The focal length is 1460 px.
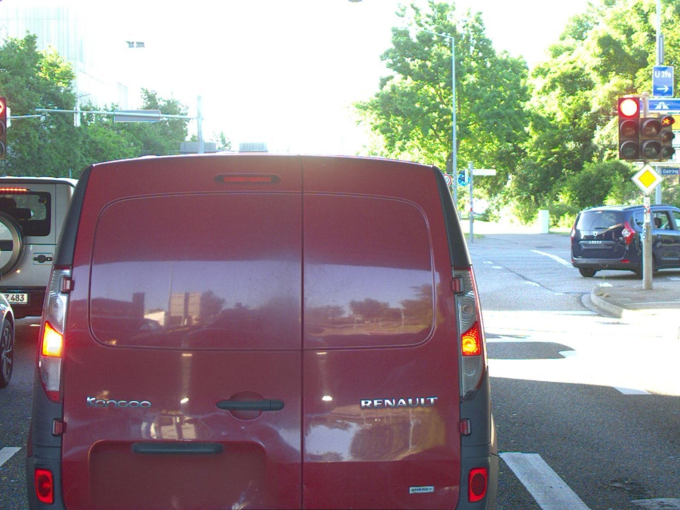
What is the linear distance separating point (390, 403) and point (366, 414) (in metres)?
0.09

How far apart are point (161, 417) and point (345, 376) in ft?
2.16

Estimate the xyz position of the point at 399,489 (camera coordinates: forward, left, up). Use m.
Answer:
(5.12, -0.21, -0.82)

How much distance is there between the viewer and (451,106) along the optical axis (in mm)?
73014

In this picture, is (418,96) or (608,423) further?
(418,96)

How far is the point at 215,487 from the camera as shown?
16.6 feet

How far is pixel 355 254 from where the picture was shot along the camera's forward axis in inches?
202

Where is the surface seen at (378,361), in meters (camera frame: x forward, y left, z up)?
(5.12, -0.13, -0.37)

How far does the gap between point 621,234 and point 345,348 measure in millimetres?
27563

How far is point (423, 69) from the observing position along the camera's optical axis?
7419 cm

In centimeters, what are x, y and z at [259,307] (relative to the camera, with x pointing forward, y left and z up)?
(507, 28, -18)

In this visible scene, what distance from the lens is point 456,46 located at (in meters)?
78.6

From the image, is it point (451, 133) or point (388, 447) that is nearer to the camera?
point (388, 447)

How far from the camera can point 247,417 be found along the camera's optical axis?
16.6 feet

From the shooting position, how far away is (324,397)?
510cm

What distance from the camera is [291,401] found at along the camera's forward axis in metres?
5.06

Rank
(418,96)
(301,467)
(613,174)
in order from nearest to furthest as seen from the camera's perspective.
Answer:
(301,467), (418,96), (613,174)

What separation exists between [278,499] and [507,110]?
6621 centimetres

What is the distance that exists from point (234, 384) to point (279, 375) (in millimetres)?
159

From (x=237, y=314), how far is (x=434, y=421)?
0.79m

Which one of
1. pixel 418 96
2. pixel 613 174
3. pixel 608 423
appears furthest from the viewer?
pixel 613 174

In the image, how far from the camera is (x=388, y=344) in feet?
16.8
